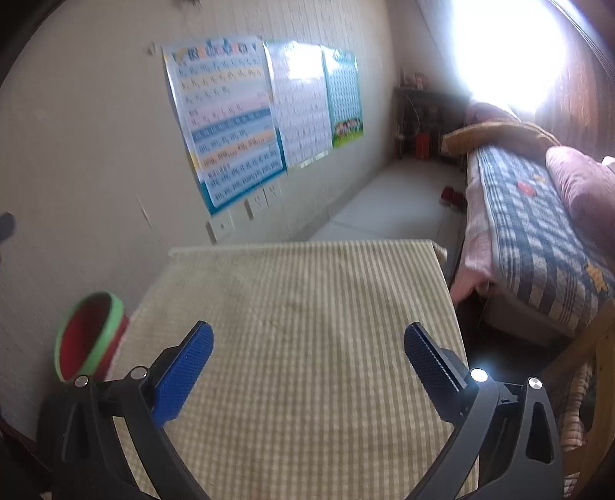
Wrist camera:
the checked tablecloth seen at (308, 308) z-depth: 331mm
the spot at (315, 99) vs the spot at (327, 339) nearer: the spot at (327, 339)
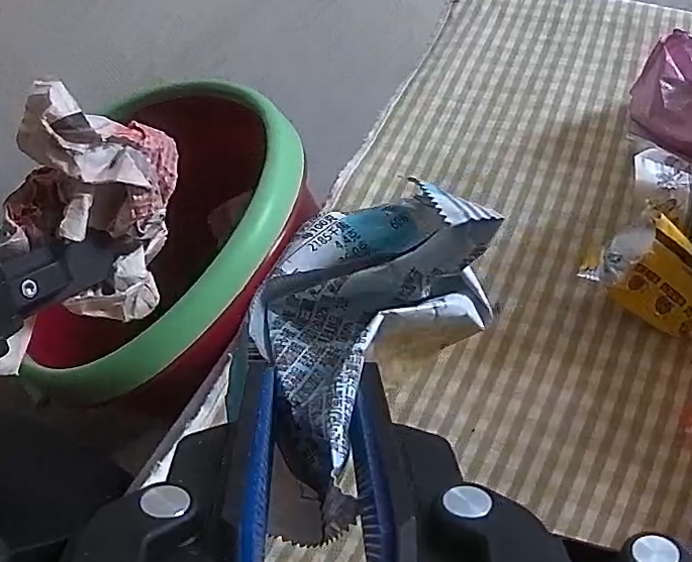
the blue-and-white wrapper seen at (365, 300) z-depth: 119mm
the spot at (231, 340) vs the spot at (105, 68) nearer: the spot at (231, 340)
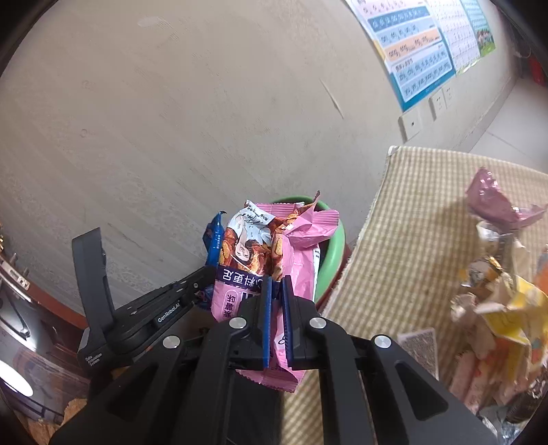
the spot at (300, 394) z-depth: 204mm
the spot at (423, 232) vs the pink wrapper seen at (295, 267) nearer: the pink wrapper seen at (295, 267)
